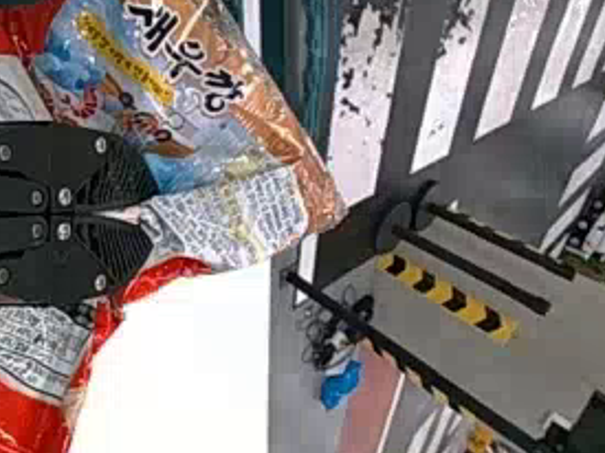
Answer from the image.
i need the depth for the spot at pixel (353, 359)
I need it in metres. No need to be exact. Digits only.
3.1
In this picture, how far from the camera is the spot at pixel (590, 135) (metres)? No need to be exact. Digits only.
5.7
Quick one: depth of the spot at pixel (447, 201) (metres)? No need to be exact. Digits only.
3.2
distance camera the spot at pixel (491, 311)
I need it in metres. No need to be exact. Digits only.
2.4
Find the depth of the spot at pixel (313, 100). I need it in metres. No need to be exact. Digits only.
0.3
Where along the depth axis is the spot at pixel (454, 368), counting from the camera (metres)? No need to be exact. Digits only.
2.6
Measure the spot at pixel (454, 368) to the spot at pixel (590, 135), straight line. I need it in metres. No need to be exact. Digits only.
4.6
